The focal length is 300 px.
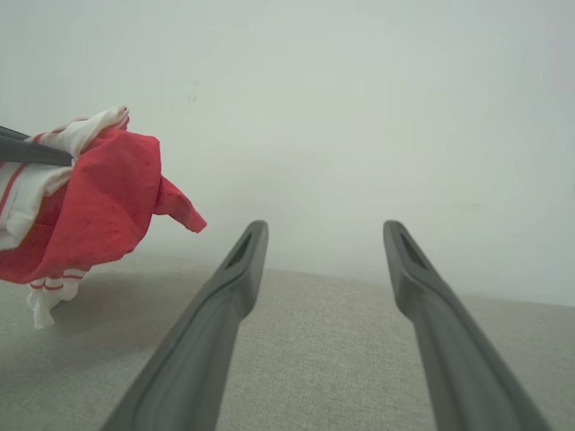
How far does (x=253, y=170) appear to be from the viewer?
0.60 metres

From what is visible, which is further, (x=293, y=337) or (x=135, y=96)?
(x=135, y=96)

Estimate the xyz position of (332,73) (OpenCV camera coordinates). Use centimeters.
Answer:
(7.7, -24.3, 48.9)

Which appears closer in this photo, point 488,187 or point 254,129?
point 488,187

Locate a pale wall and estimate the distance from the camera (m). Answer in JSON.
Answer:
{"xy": [420, 90], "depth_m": 0.452}

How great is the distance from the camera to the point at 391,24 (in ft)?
1.43

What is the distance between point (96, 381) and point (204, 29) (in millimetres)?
556

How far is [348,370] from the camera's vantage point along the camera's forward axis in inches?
10.02

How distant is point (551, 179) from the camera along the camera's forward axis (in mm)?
425

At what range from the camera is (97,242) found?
0.26 meters

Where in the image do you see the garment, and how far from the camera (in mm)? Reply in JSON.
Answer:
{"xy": [97, 203], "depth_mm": 261}

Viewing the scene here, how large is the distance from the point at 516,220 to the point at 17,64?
111.6 centimetres

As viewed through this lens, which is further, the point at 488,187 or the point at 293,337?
the point at 488,187

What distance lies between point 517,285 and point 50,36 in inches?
42.89

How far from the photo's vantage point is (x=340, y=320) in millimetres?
319

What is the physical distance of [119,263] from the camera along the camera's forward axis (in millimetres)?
486

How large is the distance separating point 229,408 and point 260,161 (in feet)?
1.45

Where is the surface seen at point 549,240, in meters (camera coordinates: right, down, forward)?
(0.462, 0.044, 0.457)

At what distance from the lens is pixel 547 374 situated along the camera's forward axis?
0.762 feet
